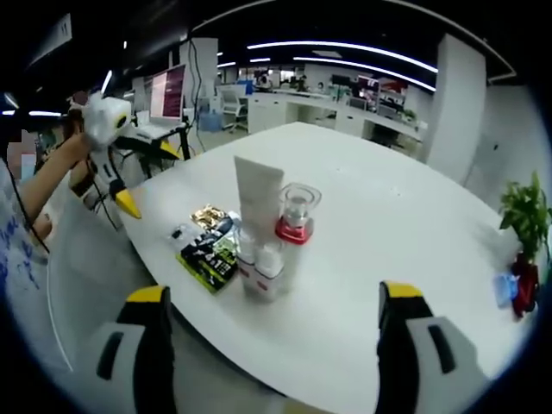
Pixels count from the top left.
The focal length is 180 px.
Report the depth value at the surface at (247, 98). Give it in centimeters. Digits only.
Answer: 283.1
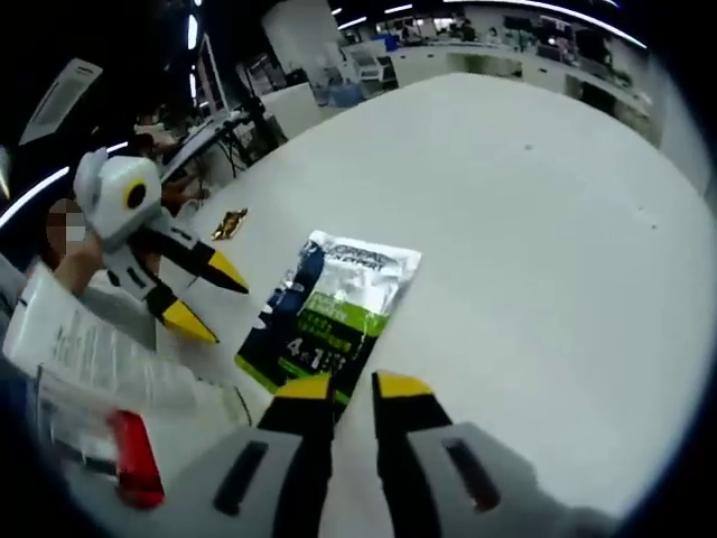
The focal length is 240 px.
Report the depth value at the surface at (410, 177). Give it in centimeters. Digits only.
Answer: 26.3
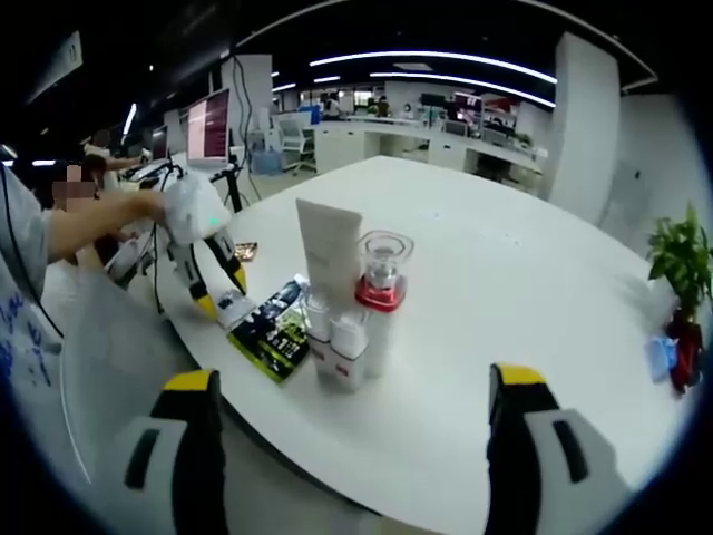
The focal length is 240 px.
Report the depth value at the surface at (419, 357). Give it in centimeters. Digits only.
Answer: 26.8
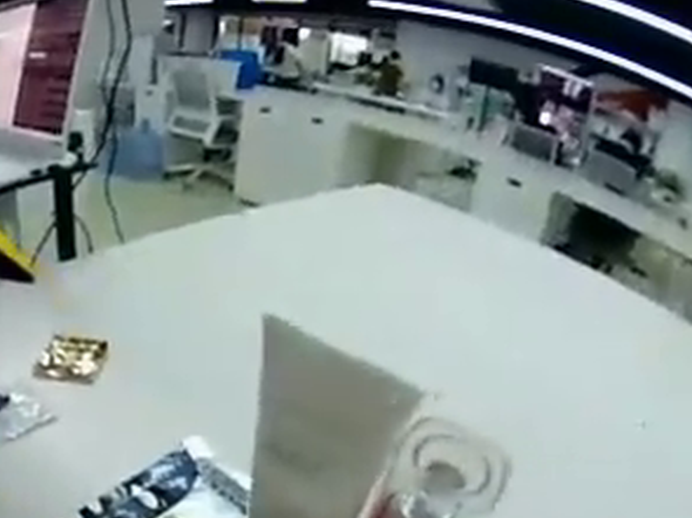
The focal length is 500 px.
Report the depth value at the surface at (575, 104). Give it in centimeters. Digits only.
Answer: 414.5
